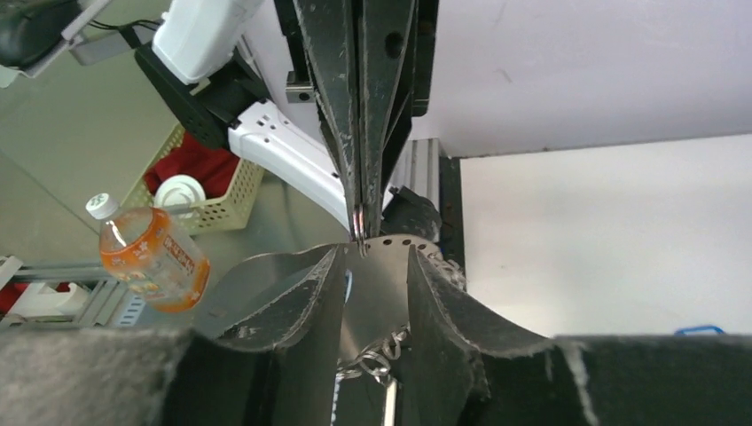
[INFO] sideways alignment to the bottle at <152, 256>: Left by 0.29 m
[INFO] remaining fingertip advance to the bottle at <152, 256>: 0.18 m
